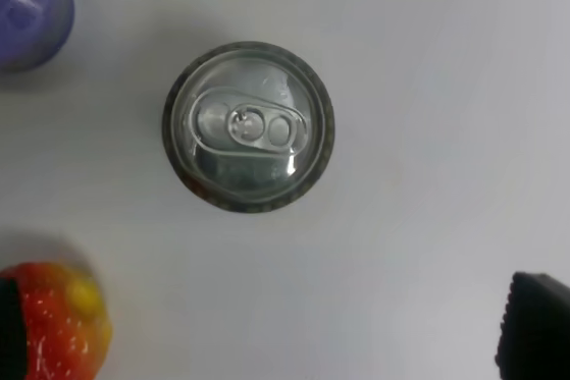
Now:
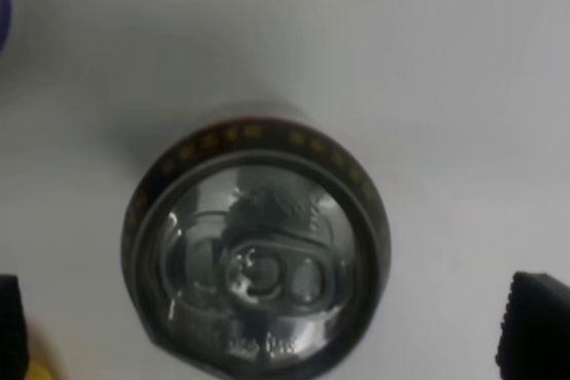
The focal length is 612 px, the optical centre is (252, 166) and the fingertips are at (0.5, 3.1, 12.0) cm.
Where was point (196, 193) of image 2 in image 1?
[211, 77]
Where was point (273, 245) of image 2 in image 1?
[258, 107]
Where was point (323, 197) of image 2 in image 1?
[290, 80]
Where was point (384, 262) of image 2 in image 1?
[330, 128]
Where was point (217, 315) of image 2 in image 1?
[223, 154]
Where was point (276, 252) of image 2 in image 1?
[260, 111]
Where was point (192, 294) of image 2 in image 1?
[207, 139]
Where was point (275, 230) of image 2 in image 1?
[259, 98]
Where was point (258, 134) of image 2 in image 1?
[249, 46]
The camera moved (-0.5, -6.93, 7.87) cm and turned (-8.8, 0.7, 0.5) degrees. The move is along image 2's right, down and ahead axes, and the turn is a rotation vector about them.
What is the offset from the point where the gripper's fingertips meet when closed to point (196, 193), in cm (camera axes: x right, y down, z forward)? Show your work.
In image 1: (211, 77)
Lens distortion: small
With the camera's turn undone = (211, 77) rotated by (8.8, -0.7, -0.5) degrees = (201, -22)
Disparity in y = -22 - 193 = -215 px
Pixels from centre = -22 - 166 = -188 px
Depth = (focal length * move down - pixels from centre * move ahead) / disparity = (612 * (-6.93) - (-188) * 7.87) / (-215) = (-4241.16 - (-1479.56)) / (-215) = -2761.6 / (-215) = 12.8 cm
Right of the camera = (x - centre x) * depth / focal length = (196 - 252) * 12.8 / 612 = -1.2 cm
Down from the camera = (y - centre y) * depth / focal length = (193 - 166) * 12.8 / 612 = 0.6 cm
From the fingertips = (right, down, depth) - fingertips = (-1.2, 0.6, 12.8) - (0.5, 3.1, 12.0) = (-1.7, -2.5, 0.8) cm
Would closing now pinch that exact spot? no
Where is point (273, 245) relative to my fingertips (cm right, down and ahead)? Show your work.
In image 1: (258, 107)
Lens distortion: small
With the camera's turn undone = (258, 107) rotated by (8.8, -0.7, -0.5) degrees = (250, 10)
Disparity in y = 10 - 245 = -235 px
Pixels from centre = 10 - 166 = -156 px
Depth = (focal length * move down - pixels from centre * move ahead) / disparity = (612 * (-6.93) - (-156) * 7.87) / (-235) = (-4241.16 - (-1227.72)) / (-235) = -3013.44 / (-235) = 12.8 cm
Right of the camera = (x - centre x) * depth / focal length = (273 - 252) * 12.8 / 612 = 0.4 cm
Down from the camera = (y - centre y) * depth / focal length = (245 - 166) * 12.8 / 612 = 1.7 cm
From the fingertips = (right, down, depth) - fingertips = (0.4, 1.7, 12.8) - (0.5, 3.1, 12.0) = (-0.1, -1.4, 0.8) cm
Would closing now pinch that exact spot? maybe
